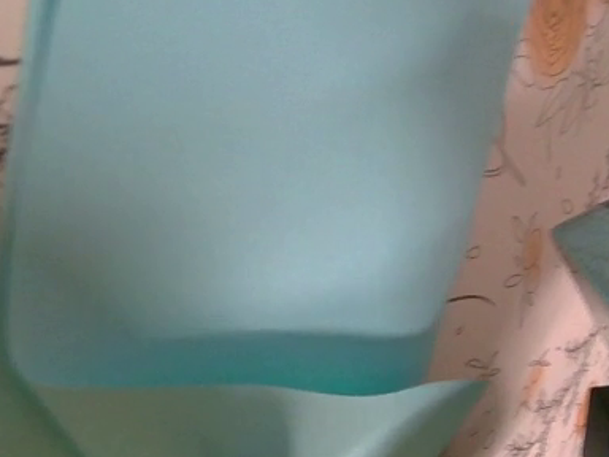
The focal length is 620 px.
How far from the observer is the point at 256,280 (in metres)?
0.099

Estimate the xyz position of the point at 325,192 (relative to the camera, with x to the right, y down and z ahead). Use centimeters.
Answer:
(0.4, -0.6, 10.9)

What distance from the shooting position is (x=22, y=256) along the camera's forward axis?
0.232 feet

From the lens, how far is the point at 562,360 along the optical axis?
8.58 inches

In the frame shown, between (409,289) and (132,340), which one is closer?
(132,340)

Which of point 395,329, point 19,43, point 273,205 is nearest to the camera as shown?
point 19,43

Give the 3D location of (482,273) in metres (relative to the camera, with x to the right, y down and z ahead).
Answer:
(0.045, 0.012, 0.160)

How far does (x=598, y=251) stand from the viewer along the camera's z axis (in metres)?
0.090

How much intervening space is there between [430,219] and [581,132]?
8.4cm

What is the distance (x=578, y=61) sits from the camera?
0.182 meters

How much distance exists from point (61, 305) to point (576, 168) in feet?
0.548

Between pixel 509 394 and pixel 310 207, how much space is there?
116 millimetres

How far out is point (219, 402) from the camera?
9.6 centimetres

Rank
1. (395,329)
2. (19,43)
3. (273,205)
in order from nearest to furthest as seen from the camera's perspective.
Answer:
1. (19,43)
2. (273,205)
3. (395,329)

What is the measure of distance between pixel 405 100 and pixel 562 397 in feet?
0.504

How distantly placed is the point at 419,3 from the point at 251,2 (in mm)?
43

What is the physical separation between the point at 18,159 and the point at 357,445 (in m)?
0.089

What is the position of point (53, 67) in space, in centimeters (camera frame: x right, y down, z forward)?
(-2.9, -1.8, 7.1)

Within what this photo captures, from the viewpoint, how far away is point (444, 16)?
128mm

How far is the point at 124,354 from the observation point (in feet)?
0.270

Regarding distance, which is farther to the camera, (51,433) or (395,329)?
(395,329)

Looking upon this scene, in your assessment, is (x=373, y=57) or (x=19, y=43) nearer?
(x=19, y=43)

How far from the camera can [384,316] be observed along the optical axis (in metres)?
0.128
